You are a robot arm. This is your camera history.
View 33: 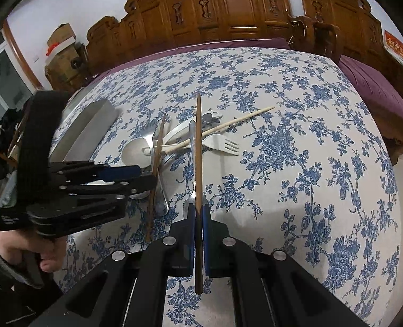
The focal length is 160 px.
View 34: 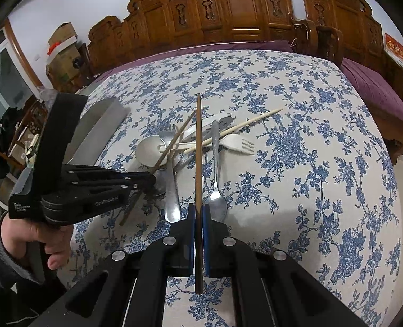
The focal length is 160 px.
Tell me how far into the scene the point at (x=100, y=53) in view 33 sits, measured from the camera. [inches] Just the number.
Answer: 49.8
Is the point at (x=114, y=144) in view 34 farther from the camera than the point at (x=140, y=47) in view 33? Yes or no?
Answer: no
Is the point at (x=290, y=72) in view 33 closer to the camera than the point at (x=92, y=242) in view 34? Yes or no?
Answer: no
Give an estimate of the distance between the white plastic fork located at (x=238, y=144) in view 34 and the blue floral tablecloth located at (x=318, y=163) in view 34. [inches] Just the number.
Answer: 4.8
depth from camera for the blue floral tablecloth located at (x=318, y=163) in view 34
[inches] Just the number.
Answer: 7.3
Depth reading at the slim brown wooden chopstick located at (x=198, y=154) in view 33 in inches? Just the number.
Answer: 5.5
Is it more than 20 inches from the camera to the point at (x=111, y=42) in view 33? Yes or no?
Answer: yes
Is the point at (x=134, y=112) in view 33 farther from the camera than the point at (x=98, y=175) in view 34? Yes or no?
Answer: yes
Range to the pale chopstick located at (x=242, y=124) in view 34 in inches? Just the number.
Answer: 9.7
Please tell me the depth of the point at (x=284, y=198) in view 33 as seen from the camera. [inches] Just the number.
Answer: 6.5
